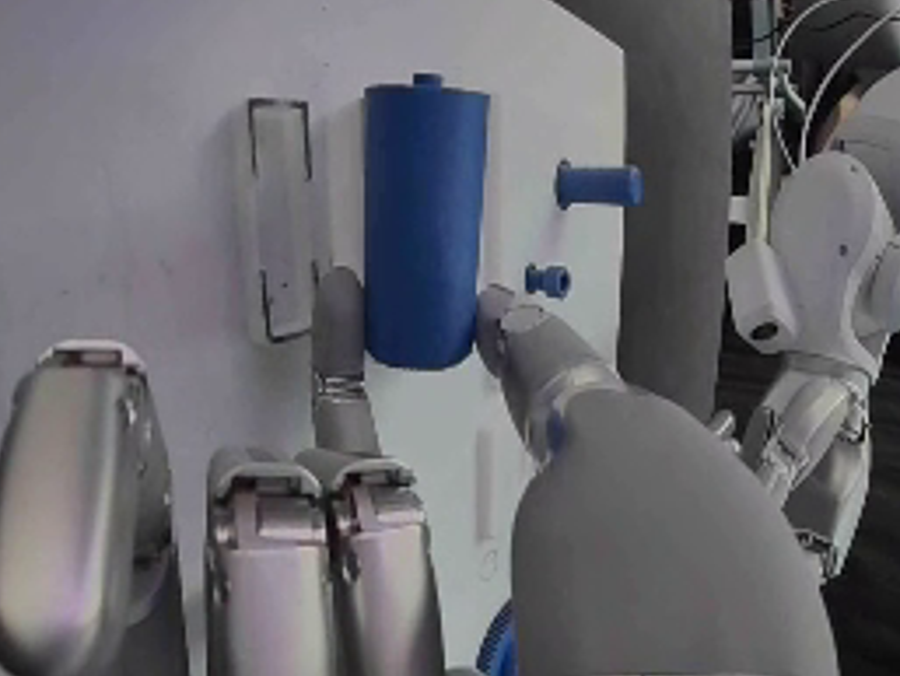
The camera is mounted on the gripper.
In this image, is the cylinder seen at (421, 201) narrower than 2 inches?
Yes
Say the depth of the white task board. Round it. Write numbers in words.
Three inches
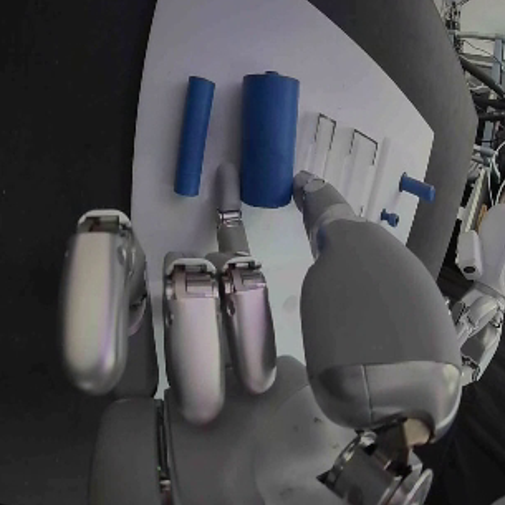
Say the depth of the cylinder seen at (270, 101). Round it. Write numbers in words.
Four inches
